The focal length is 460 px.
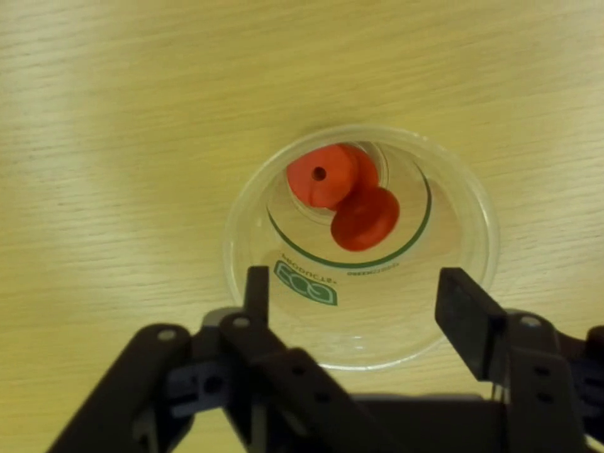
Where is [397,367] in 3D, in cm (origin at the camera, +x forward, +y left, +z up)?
(31.9, -6.4, -9.6)

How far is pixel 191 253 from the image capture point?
28.2 cm

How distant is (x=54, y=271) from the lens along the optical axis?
0.285 m

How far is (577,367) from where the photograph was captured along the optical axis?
0.117 metres

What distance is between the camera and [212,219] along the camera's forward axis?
27.3 cm

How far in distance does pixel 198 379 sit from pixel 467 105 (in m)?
0.203

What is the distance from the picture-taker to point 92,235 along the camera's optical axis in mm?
276

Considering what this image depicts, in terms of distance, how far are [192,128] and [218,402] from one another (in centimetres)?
17.1

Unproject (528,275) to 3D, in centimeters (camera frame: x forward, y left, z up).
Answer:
(28.9, -13.6, -3.0)

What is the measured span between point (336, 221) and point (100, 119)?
0.141 m

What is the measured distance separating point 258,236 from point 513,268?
0.508 ft

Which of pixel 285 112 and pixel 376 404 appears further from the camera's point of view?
pixel 285 112

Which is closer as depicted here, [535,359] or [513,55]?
[535,359]

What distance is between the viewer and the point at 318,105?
0.247 meters

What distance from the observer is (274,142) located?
0.836 ft

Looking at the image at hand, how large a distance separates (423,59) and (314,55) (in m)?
0.055

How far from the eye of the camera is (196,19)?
0.753 ft

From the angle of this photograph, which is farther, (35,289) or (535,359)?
(35,289)

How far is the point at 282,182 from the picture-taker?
0.857 feet

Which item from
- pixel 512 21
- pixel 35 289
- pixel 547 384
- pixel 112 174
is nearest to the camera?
pixel 547 384

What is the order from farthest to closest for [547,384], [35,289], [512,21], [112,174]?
[35,289]
[112,174]
[512,21]
[547,384]

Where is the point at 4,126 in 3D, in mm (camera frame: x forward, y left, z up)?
(249, 167, 56)

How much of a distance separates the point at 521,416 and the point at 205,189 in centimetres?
21.3
